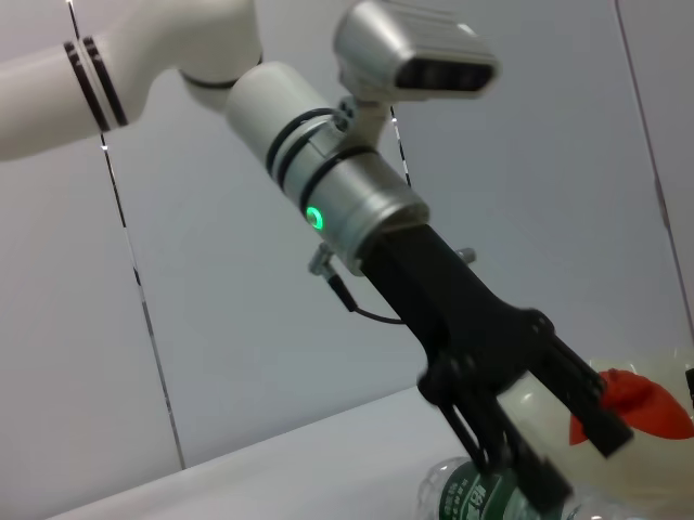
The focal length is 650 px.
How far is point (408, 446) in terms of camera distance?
0.673 m

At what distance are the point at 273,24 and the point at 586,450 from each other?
0.683 metres

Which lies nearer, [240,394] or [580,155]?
[580,155]

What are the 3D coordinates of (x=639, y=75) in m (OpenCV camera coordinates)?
(0.260, -0.171, 0.606)

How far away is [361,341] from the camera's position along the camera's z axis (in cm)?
91.4

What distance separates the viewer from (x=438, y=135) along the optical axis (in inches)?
34.58

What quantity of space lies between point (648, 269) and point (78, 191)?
2.094 ft

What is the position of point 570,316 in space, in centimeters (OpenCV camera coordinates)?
(24.5, 6.3, 74.7)

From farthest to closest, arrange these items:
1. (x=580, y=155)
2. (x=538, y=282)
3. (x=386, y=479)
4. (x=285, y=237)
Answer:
(x=285, y=237) > (x=538, y=282) > (x=580, y=155) > (x=386, y=479)

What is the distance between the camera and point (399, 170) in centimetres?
95.8

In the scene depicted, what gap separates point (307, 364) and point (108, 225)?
30.7cm

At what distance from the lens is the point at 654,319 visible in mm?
653

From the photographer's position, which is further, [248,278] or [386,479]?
[248,278]

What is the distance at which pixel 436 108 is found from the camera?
2.856 ft

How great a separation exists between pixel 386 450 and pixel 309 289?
0.278m

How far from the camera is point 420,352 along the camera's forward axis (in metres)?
0.948

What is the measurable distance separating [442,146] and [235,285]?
330mm

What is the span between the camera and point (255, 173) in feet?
2.860

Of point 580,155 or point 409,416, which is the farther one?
point 409,416

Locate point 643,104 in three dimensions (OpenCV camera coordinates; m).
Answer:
(0.266, -0.145, 0.610)

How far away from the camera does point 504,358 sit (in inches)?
13.46

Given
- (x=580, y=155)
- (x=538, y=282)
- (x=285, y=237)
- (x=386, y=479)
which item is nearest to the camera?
(x=386, y=479)

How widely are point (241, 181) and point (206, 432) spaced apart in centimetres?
32.5
